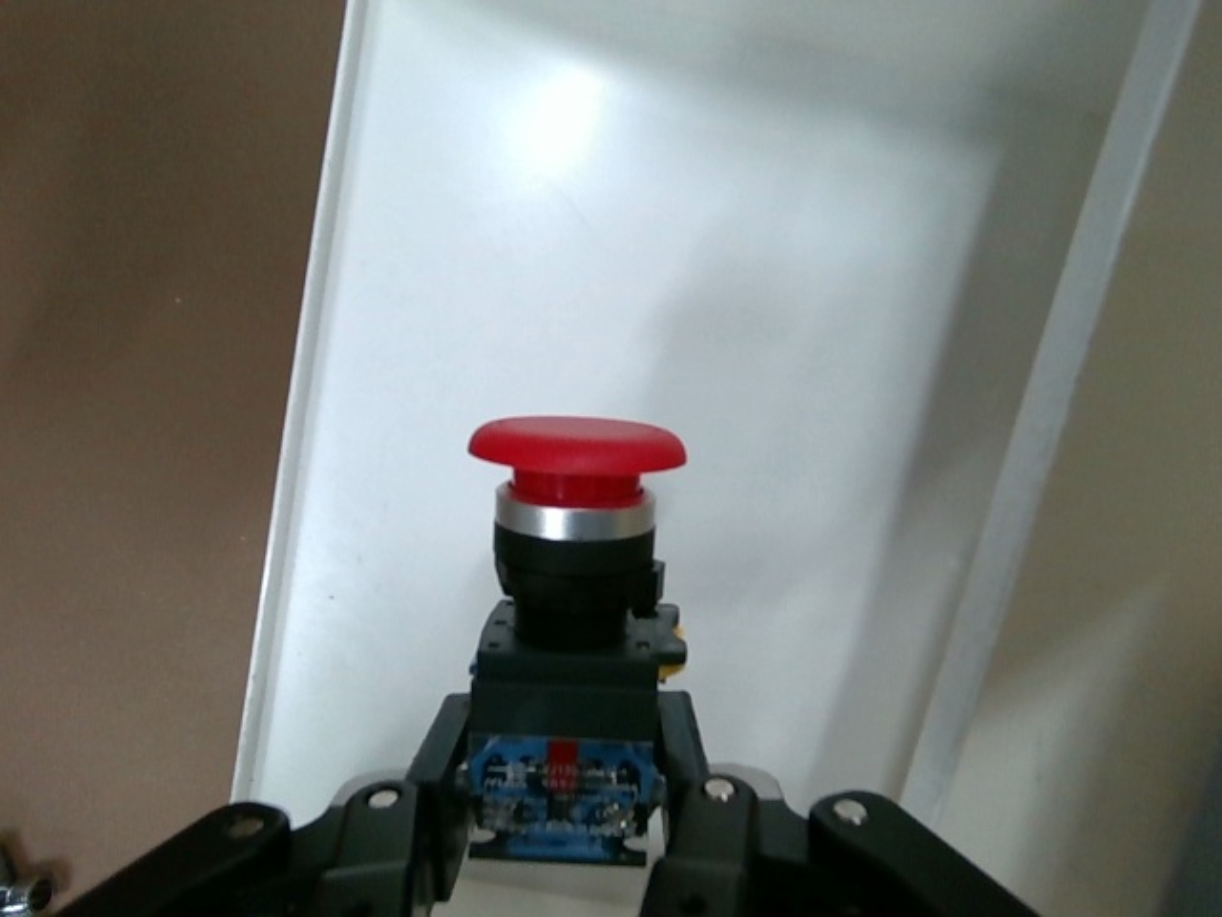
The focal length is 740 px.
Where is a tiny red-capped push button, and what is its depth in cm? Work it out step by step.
Position in the image: (583, 463)
Endpoints: (473, 455), (669, 468)
Span in the image = sqrt((669 - 473)^2 + (468 - 455)^2) = 196 px
True span: about 3.5 cm
Depth = focal length * true span / span in the image = 740 * 3.5 / 196 = 13.2 cm
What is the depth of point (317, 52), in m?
0.325
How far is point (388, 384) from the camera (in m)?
0.199
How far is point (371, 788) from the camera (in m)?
0.118
